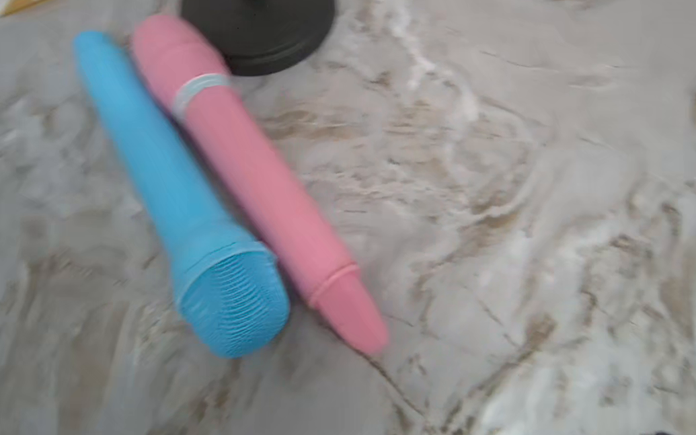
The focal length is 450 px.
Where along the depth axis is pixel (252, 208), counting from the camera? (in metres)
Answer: 0.245
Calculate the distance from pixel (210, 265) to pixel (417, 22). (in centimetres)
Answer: 21.0
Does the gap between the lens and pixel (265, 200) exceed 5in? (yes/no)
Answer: yes
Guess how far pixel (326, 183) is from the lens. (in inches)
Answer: 10.8
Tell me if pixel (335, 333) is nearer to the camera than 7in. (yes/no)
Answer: no
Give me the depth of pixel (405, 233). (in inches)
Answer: 10.0
